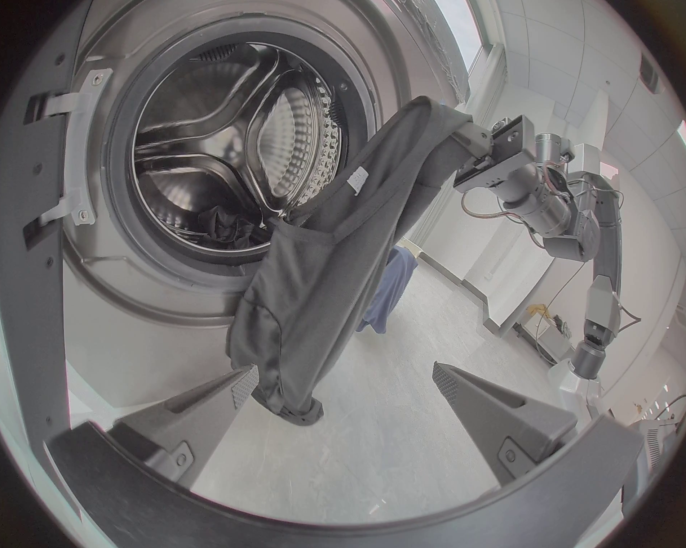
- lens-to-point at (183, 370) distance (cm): 24.3
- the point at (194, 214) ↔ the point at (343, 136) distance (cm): 39.6
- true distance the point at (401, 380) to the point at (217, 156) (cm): 85.0
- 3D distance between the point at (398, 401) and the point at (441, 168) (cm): 64.1
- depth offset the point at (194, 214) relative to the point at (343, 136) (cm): 12.1
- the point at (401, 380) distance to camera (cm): 60.4
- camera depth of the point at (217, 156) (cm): 31.2
